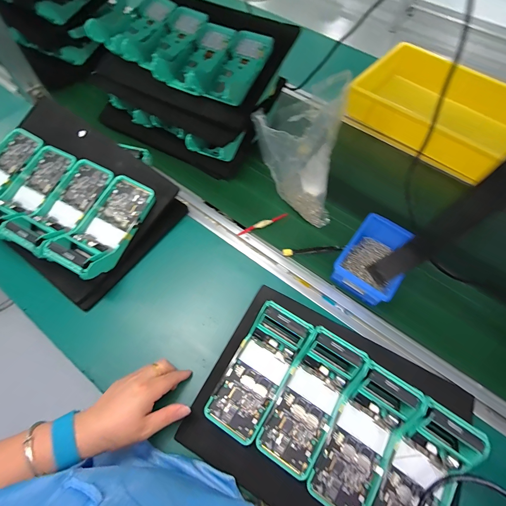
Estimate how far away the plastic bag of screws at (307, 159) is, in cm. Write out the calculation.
Edge pixels: (343, 70), (319, 228)
Physical size ~ 28.4 cm
Apparent size = sqrt((343 - 319)**2 + (228 - 70)**2) = 160 px
Focal length ~ 290 px
Distance = focal length * physical size / apparent size = 290 * 28.4 / 160 = 51.5 cm
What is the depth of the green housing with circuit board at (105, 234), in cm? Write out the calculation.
Edge pixels: (63, 267), (150, 188)
Physical size ~ 18.9 cm
Apparent size = sqrt((150 - 63)**2 + (267 - 188)**2) = 118 px
Distance = focal length * physical size / apparent size = 290 * 18.9 / 118 = 46.4 cm
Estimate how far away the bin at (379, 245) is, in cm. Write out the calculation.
Edge pixels: (397, 224), (354, 296)
Physical size ~ 14.4 cm
Apparent size = sqrt((397 - 354)**2 + (296 - 224)**2) = 84 px
Distance = focal length * physical size / apparent size = 290 * 14.4 / 84 = 49.7 cm
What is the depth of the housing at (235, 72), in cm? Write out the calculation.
Edge pixels: (259, 34), (223, 102)
Physical size ~ 14.3 cm
Apparent size = sqrt((259 - 223)**2 + (102 - 34)**2) = 77 px
Distance = focal length * physical size / apparent size = 290 * 14.3 / 77 = 53.9 cm
